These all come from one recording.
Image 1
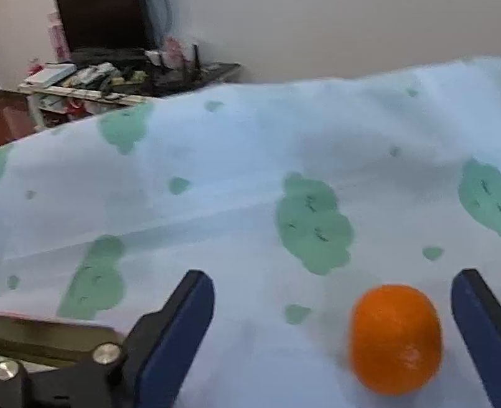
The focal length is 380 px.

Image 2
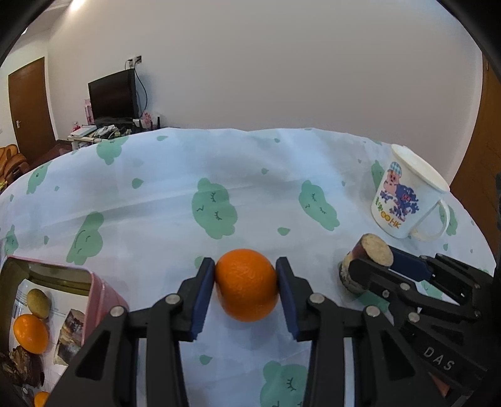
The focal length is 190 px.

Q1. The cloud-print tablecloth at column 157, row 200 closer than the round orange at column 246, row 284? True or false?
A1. False.

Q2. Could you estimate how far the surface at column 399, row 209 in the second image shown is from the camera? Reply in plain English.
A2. The camera is 17cm from the surface at column 399, row 209 in the second image shown.

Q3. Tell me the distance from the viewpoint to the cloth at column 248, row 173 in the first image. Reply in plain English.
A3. 24cm or so.

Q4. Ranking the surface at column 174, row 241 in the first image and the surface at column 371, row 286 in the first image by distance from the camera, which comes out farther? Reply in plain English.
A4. The surface at column 174, row 241 in the first image sits farther back.

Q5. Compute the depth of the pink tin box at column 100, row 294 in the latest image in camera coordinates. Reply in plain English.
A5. I'd say 8cm.

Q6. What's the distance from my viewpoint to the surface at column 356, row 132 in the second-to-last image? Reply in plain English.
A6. The depth is 24cm.

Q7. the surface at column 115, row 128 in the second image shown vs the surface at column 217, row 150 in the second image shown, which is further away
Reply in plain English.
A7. It would be the surface at column 115, row 128 in the second image shown.

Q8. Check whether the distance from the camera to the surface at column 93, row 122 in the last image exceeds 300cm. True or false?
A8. False.

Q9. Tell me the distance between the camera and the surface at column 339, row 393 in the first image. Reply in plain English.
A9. It's 15cm away.

